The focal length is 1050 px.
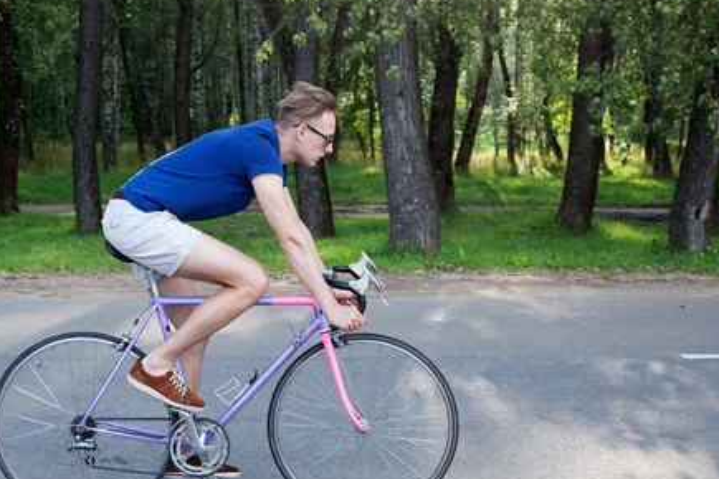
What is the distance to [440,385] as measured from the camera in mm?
4627

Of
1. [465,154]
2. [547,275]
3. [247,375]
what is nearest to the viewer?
[247,375]

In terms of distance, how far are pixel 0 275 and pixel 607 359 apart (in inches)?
305

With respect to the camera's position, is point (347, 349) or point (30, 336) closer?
point (347, 349)

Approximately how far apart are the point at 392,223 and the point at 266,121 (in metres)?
10.4

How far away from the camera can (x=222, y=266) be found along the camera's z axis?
448 cm

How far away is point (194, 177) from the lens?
4541 millimetres

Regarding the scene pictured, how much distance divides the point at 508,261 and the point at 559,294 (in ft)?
8.82

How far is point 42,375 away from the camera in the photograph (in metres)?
4.75

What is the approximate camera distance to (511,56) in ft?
160

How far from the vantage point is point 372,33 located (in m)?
13.5

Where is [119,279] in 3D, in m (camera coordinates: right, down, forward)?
(-2.78, 0.47, 12.14)

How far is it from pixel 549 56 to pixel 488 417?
1197cm

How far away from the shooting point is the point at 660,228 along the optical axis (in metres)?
21.1

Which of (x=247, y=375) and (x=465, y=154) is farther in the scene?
(x=465, y=154)

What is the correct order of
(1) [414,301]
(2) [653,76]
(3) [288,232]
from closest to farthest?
(3) [288,232] < (1) [414,301] < (2) [653,76]

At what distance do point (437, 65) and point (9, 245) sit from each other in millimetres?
10056

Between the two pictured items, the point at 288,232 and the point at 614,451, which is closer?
the point at 288,232

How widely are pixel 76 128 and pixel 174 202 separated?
15.2m

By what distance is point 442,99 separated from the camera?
882 inches

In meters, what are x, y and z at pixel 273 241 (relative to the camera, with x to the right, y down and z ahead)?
(-1.42, 0.04, 17.23)

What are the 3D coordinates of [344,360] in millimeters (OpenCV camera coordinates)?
(-66, 542, 4675)

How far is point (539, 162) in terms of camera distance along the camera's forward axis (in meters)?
38.0
